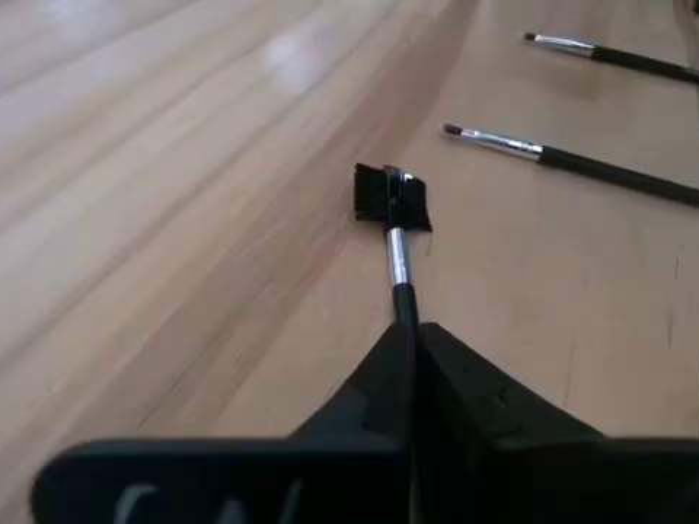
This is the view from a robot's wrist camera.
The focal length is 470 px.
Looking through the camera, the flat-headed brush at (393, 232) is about 11.1 centimeters away.
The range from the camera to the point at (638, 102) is 15.5 centimeters.
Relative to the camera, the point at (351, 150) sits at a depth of 13.1 centimeters.
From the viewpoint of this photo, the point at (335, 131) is 13.6 centimeters away.
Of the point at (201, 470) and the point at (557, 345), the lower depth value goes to the point at (201, 470).
